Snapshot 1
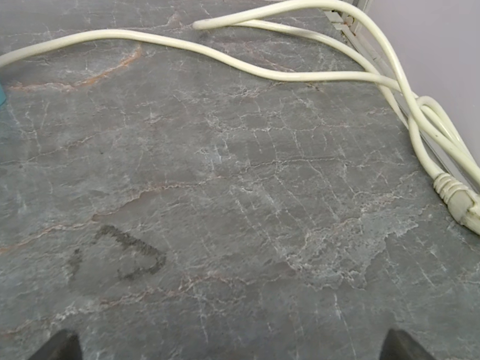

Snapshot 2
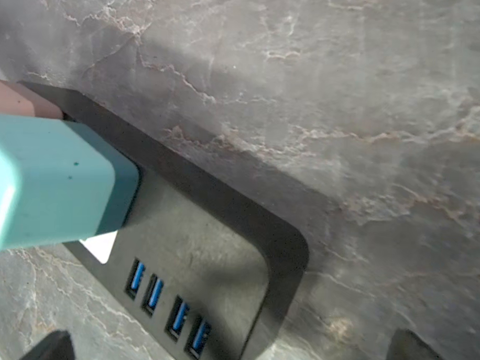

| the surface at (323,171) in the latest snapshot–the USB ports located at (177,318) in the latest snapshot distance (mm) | 69 |
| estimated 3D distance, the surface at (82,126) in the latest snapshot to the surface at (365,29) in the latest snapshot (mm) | 109 |
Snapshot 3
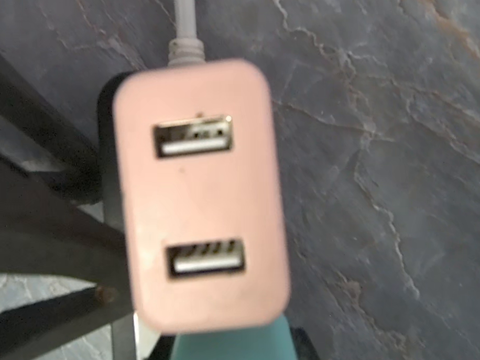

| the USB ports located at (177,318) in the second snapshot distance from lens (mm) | 124 |
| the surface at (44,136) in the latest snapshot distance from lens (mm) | 105 |
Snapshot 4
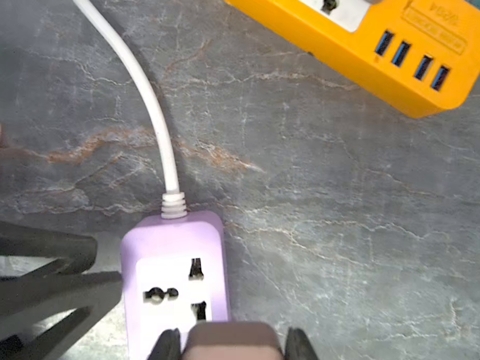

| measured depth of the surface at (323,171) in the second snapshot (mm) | 126 |
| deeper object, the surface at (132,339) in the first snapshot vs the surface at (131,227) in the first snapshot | surface at (131,227) in the first snapshot |
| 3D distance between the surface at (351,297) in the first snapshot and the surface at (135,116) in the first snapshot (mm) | 182 |
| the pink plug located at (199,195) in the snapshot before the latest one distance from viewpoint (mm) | 56 |
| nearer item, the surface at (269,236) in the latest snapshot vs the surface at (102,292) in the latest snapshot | surface at (102,292) in the latest snapshot |
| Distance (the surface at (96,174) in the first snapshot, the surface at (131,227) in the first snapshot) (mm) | 43 |
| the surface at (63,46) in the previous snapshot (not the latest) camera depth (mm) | 130 |
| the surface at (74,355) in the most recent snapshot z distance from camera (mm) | 203 |
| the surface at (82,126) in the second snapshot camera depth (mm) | 135 |
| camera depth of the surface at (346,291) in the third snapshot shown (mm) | 134 |
